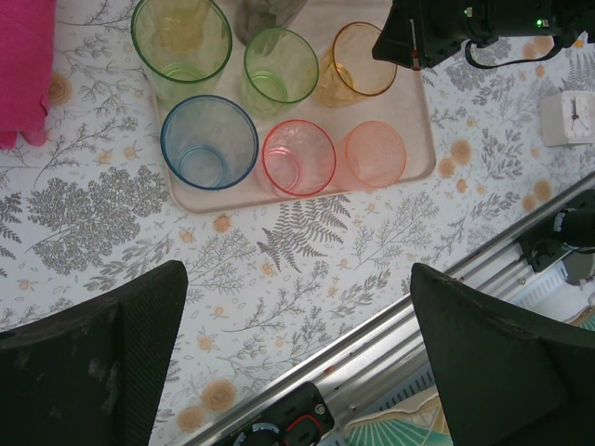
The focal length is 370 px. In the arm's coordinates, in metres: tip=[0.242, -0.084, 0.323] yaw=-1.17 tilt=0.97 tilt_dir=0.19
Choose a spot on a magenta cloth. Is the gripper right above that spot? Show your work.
Magenta cloth: at (28, 20)
Going straight down, the gripper lands at: (223, 255)
Error right in the image ~ -0.198 m
Error up in the image ~ 0.227 m
Image right, in the arm's axes = (cos(yaw), sin(yaw)) = (cos(-1.17), sin(-1.17)) = (0.390, -0.921)
Image up, in the arm's axes = (-sin(yaw), cos(yaw)) = (0.921, 0.390)
Move = error right * image right + error up * image up = -0.198 * (0.390, -0.921) + 0.227 * (0.921, 0.390) = (0.132, 0.271) m
Goal = tip + move = (0.242, -0.084) + (0.132, 0.271) = (0.374, 0.187) m
Length of the move = sqrt(0.132**2 + 0.271**2) = 0.301 m
Lined up (within 0.02 m)? 0.301 >= 0.02, so no
